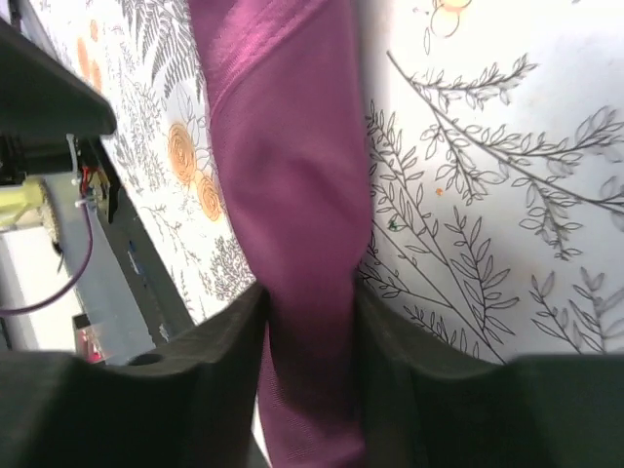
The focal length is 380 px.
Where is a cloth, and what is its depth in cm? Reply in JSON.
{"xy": [278, 60], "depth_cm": 12.0}
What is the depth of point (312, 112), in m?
0.123
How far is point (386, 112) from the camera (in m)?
0.123
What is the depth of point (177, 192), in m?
0.265
